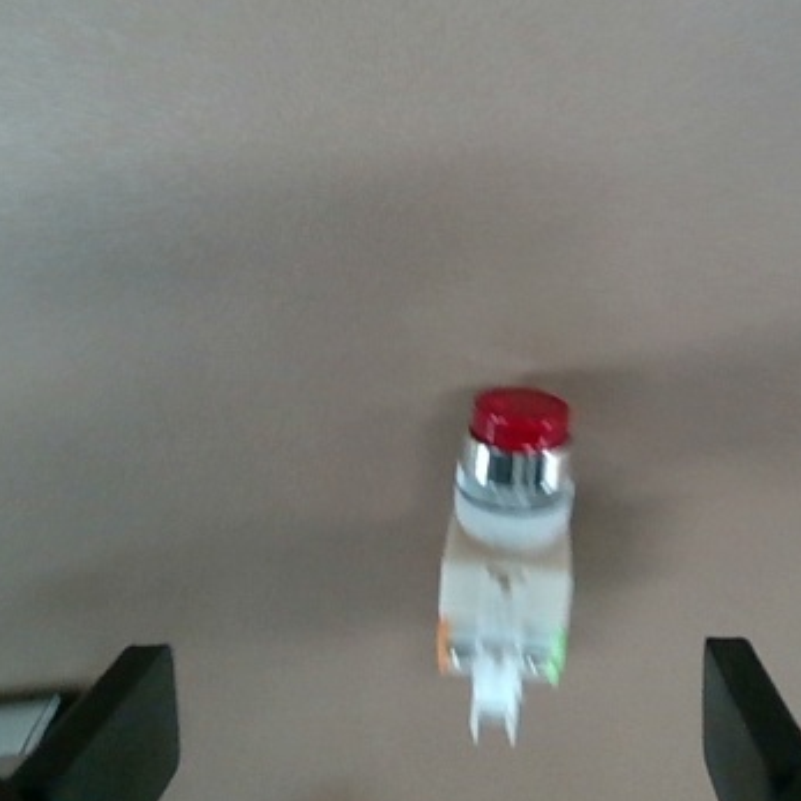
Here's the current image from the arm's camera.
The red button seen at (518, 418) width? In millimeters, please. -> 24 millimeters
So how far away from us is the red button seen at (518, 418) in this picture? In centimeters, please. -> 21.8 centimeters
